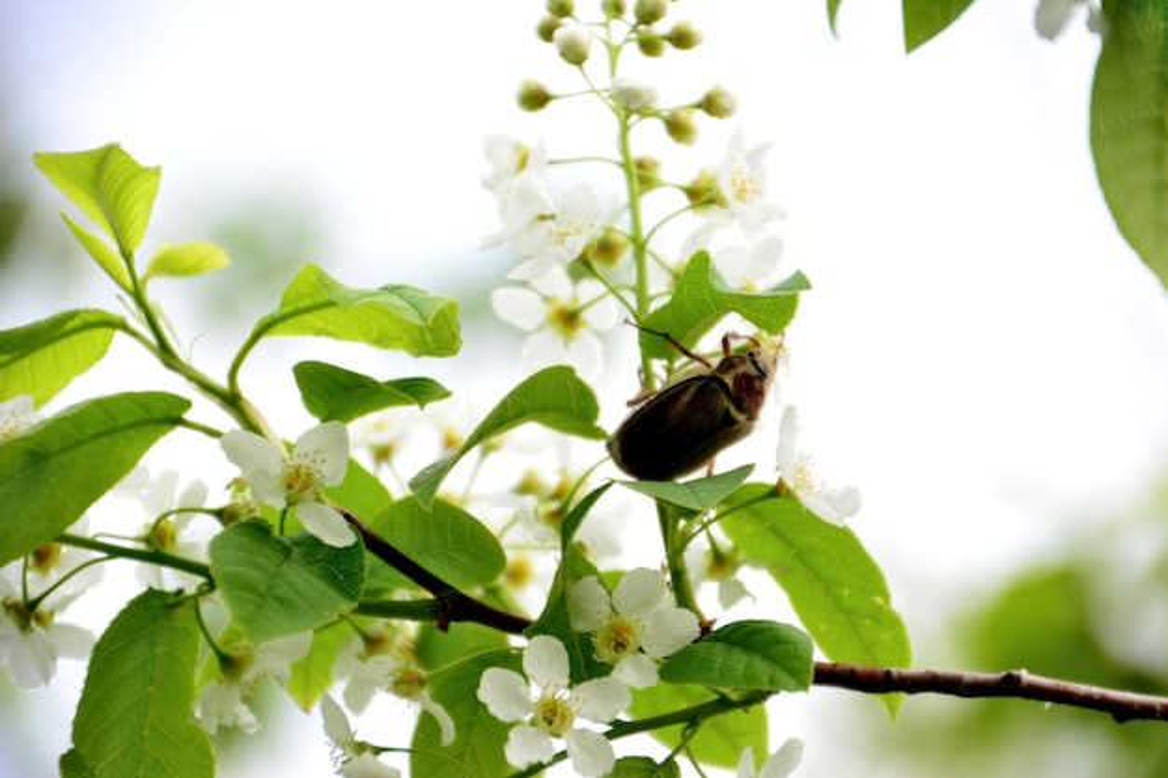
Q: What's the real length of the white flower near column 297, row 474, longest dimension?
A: 1.6cm
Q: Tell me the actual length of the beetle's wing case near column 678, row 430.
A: 1.4cm
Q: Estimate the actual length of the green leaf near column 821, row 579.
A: 2.6cm
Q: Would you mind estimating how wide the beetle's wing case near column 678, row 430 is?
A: 0.9cm
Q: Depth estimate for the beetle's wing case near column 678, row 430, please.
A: 24.7cm
